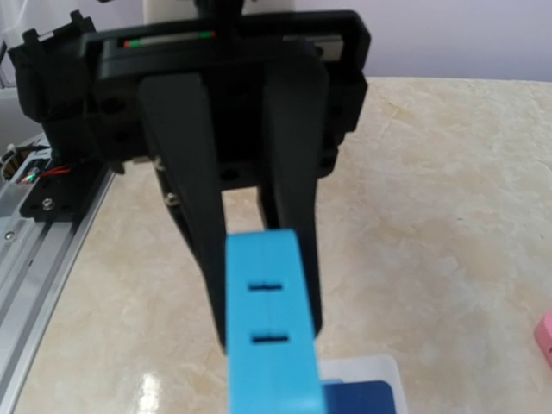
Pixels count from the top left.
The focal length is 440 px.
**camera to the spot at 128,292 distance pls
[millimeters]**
approximately 327 mm

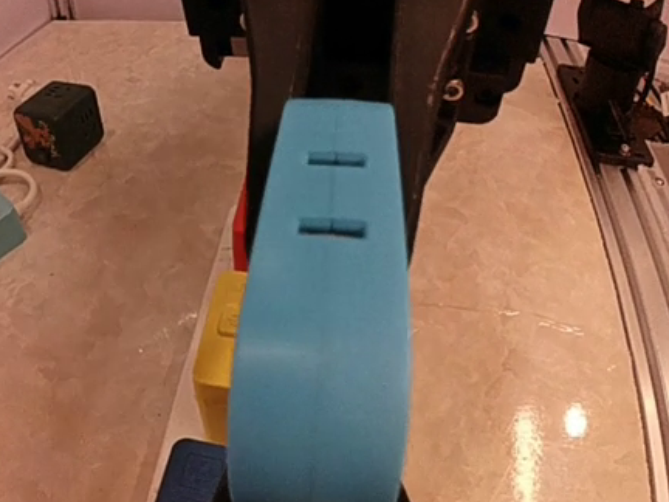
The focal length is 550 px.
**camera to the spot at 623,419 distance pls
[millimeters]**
approximately 287 mm

